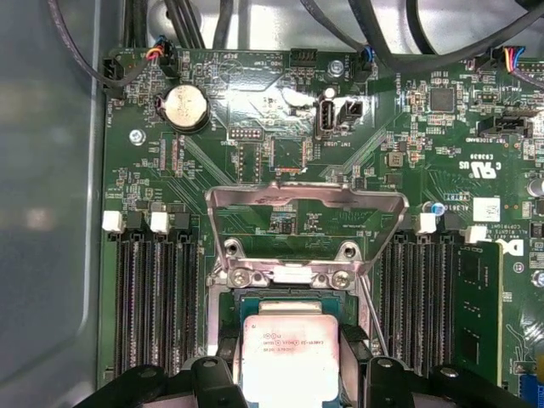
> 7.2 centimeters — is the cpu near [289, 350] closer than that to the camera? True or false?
False
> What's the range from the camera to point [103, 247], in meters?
0.159 meters
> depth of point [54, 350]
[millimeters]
132 millimeters
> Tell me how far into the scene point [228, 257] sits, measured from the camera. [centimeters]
16.0 centimeters
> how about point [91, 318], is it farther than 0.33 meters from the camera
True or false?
False
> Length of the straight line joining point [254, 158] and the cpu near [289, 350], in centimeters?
9.0 centimeters
